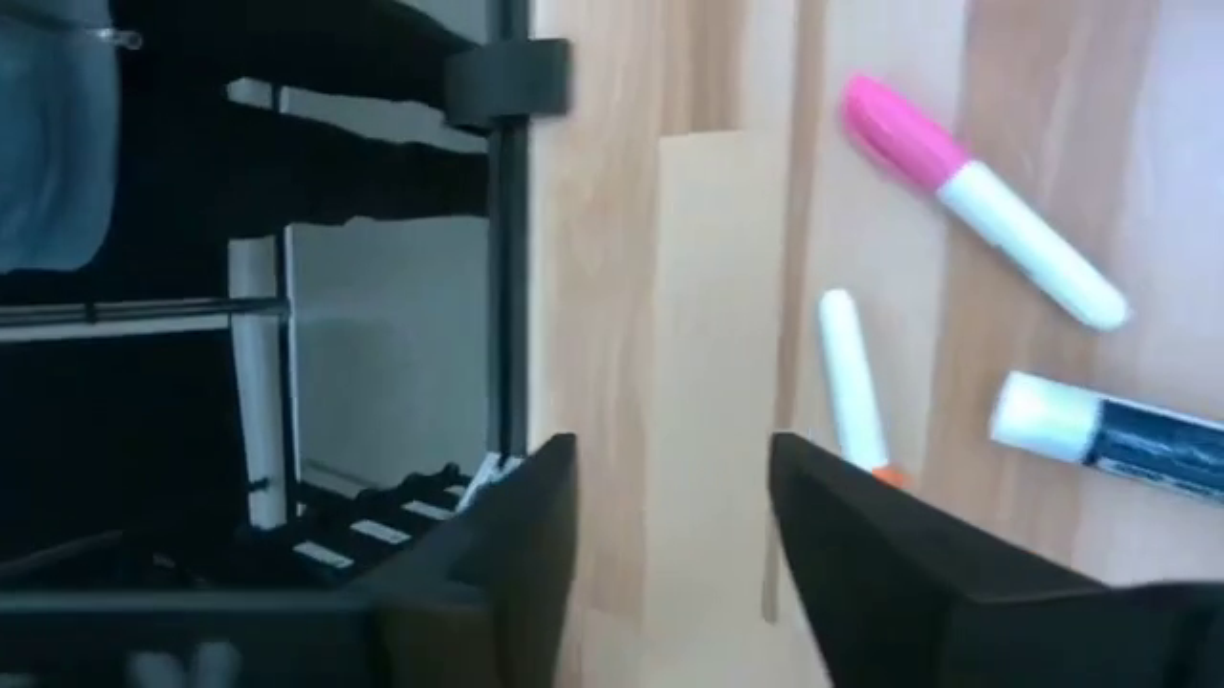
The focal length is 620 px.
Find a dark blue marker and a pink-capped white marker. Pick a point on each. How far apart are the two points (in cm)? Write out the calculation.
Dark blue marker: pixel (1121, 438), depth ≈ 13.6 cm
Pink-capped white marker: pixel (985, 201), depth ≈ 15.0 cm
Offset across the image ≈ 6.0 cm
Depth offset = 15.0 − 13.6 = 1.4 cm
Total distance = √(offset across the image² + depth offset²) = √(6.0² + 1.4²) = 6.2 cm
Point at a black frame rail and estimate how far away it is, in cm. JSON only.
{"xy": [509, 287], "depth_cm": 24.1}
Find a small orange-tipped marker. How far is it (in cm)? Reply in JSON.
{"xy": [853, 383], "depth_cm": 17.7}
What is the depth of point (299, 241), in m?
1.665
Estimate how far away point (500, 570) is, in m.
0.062
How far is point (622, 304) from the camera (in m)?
0.217
